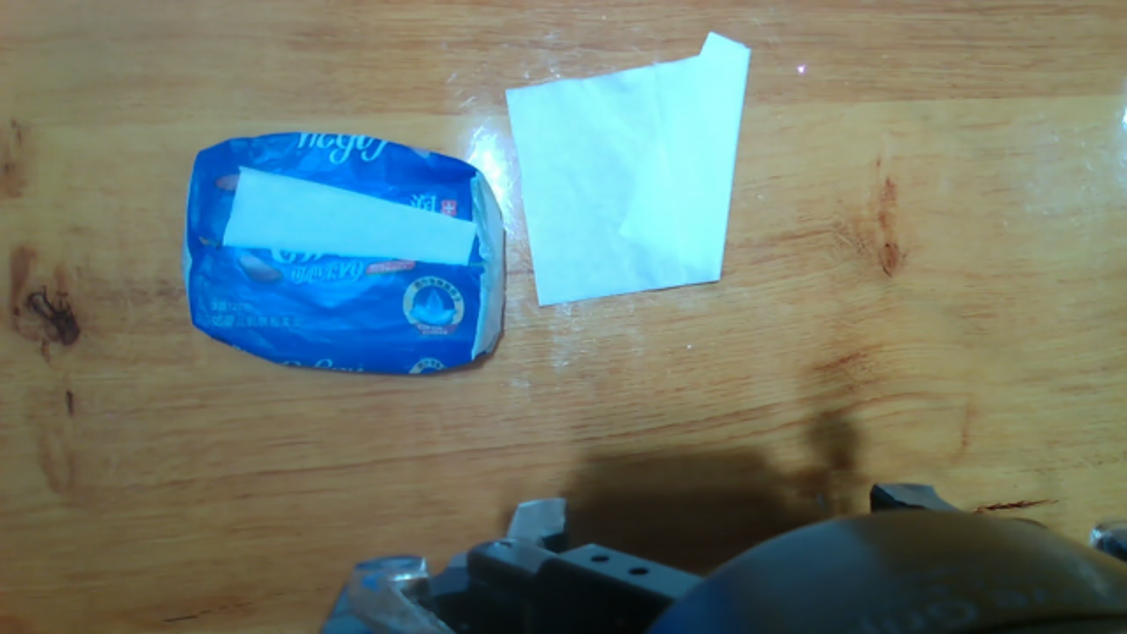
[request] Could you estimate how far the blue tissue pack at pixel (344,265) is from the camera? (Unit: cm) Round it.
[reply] Approximately 39 centimeters.
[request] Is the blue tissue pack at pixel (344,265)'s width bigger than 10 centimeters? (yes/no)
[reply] Yes.
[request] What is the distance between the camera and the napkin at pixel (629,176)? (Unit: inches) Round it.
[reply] Approximately 17 inches.
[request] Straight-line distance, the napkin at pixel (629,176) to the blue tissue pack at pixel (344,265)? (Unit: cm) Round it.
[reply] Approximately 15 centimeters.
